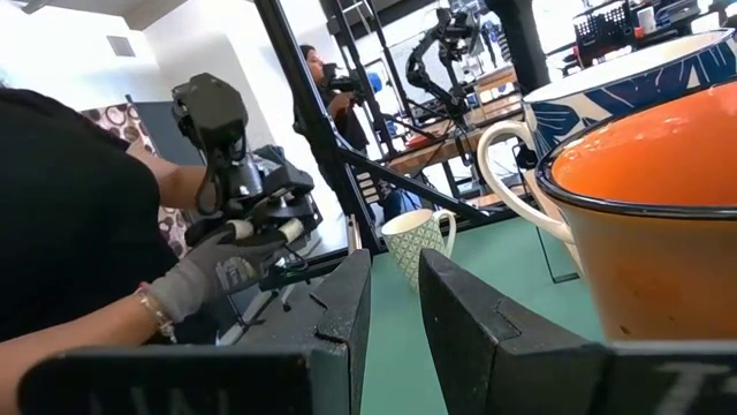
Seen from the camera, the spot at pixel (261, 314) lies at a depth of 2.27 meters.
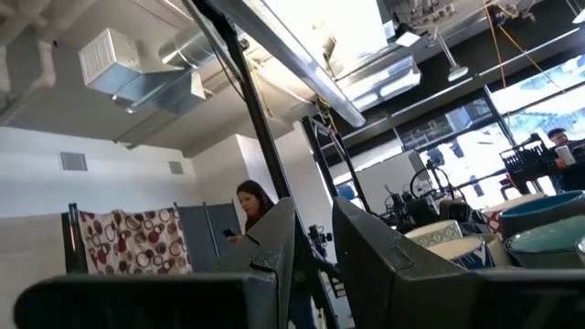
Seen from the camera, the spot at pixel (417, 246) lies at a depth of 0.07 meters.
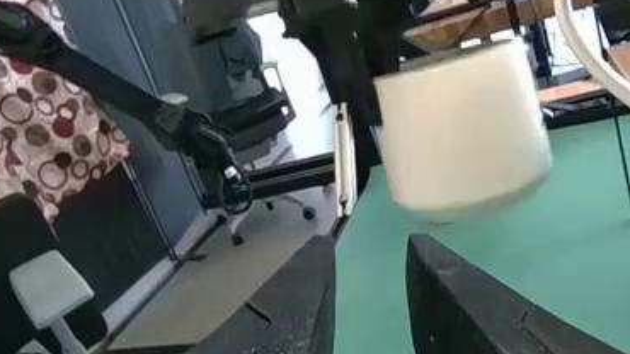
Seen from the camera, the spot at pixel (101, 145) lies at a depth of 2.13 meters.
